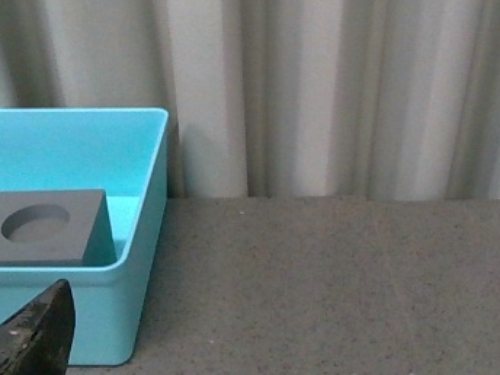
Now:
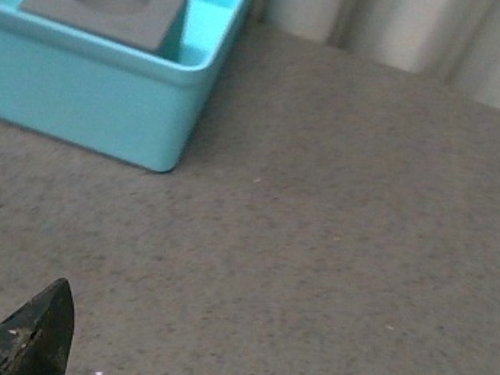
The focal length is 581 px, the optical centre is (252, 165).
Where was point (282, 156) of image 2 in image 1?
[229, 311]
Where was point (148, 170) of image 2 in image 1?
[109, 366]
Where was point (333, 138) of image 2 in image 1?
[272, 279]
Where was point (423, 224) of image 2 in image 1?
[373, 330]
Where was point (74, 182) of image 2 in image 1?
out of view
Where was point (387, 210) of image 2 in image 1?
[336, 328]
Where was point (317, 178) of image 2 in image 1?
[265, 320]
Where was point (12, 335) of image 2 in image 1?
on the gripper
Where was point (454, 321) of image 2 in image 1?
out of view
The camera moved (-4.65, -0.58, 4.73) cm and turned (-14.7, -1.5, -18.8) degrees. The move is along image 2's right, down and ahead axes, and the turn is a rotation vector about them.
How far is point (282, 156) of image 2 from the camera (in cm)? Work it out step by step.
In image 1: (229, 311)
Lens distortion: small
Without the rotation = (229, 311) rotated by (14.7, 1.5, 18.8) degrees = (224, 149)
Parallax in x = 224 - 282 = -58 px
Pixels from centre = 224 - 252 = -28 px
Depth = (focal length * move right - pixels from centre * move ahead) / parallax = (581 * (-4.65) - (-28) * 4.73) / (-58) = (-2701.65 - (-132.44)) / (-58) = -2569.21 / (-58) = 44.3 cm
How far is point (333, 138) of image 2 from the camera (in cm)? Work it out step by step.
In image 1: (272, 279)
Lens distortion: small
Without the rotation = (272, 279) rotated by (14.7, 1.5, 18.8) degrees = (273, 134)
Parallax in x = 273 - 333 = -60 px
Pixels from centre = 273 - 252 = 21 px
Depth = (focal length * move right - pixels from centre * move ahead) / parallax = (581 * (-4.65) - 21 * 4.73) / (-60) = (-2701.65 - 99.33) / (-60) = -2800.98 / (-60) = 46.7 cm
